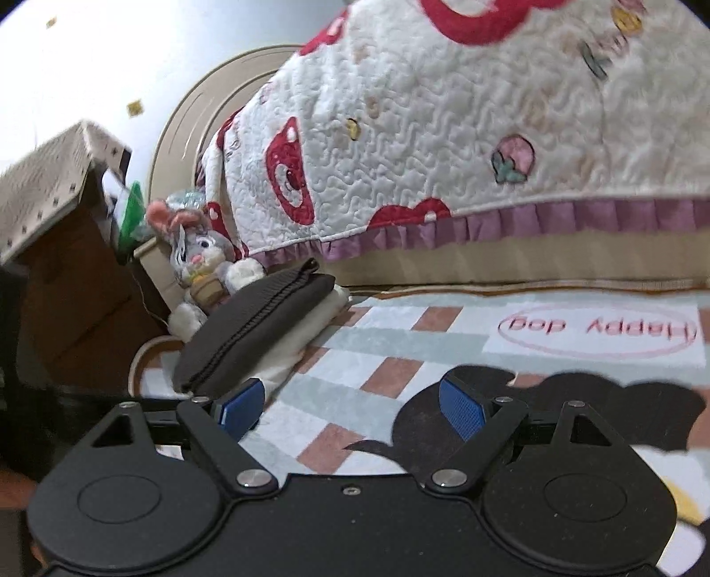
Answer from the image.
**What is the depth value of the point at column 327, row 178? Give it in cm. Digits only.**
61

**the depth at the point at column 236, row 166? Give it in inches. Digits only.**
33

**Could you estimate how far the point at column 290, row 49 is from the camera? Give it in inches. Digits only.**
55

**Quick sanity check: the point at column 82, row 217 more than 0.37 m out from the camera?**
Yes.

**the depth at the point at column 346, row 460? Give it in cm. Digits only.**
35

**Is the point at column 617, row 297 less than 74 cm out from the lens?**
Yes.

